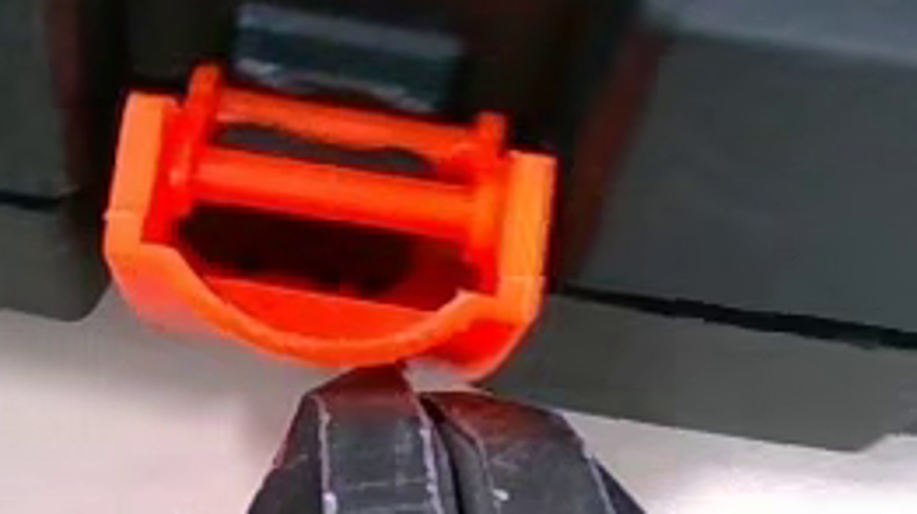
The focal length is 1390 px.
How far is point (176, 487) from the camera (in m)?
0.122
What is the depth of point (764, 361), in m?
0.101
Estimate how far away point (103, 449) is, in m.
0.123
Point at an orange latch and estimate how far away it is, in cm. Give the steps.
Location: (330, 218)
Endpoints: (108, 191), (544, 262)
Span in pixels = sqrt((544 - 108)^2 + (262 - 191)^2) = 442 px
Physical span ≈ 2.5 cm
Depth = focal length * physical span / span in pixels = 1390 * 2.5 / 442 = 7.9 cm
